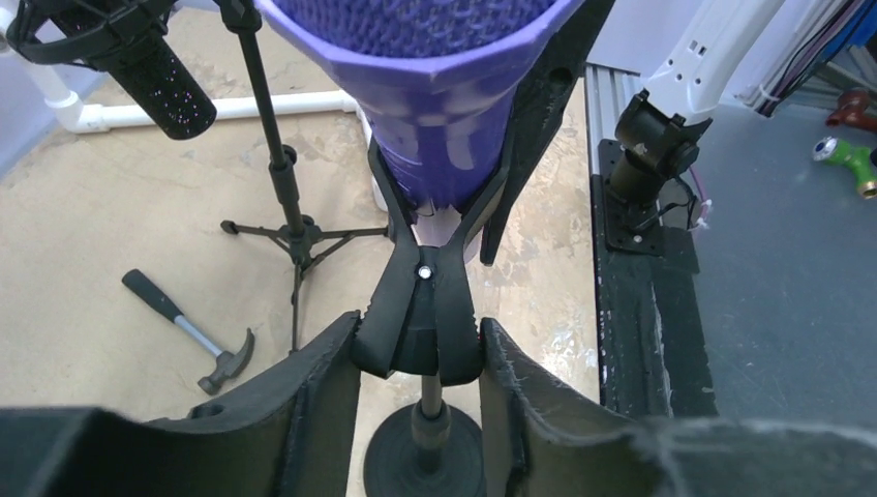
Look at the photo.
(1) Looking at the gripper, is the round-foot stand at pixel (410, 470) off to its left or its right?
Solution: Left.
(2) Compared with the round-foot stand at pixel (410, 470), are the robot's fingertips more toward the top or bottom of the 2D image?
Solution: Top.
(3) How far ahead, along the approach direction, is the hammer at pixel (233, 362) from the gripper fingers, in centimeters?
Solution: 11 centimeters.
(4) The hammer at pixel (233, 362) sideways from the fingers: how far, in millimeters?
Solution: Left: 185 millimeters.
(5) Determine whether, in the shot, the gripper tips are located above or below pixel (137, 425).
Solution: Above.
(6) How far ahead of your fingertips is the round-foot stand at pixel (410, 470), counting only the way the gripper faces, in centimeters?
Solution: 3 centimeters.
